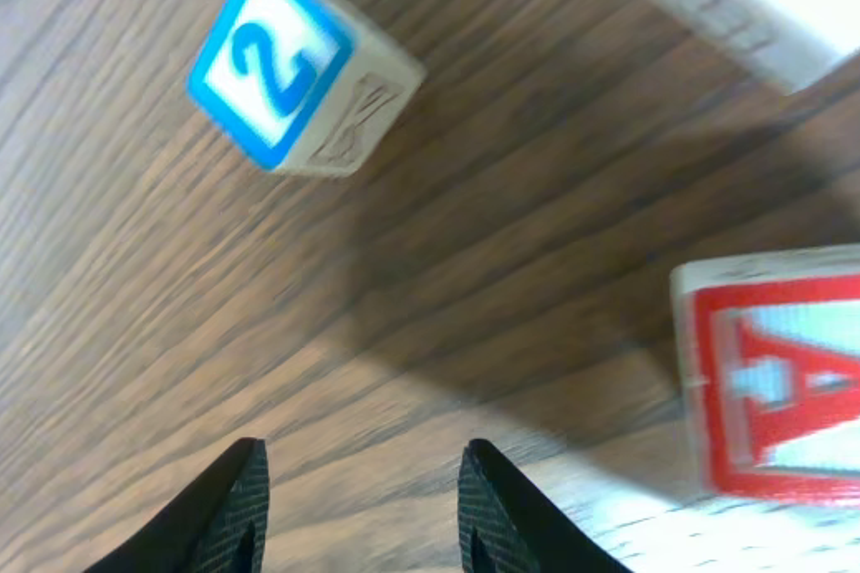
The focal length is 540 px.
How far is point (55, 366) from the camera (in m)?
0.20
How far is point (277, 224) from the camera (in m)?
0.14
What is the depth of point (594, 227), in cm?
10.5
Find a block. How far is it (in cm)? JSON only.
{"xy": [305, 81], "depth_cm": 9.7}
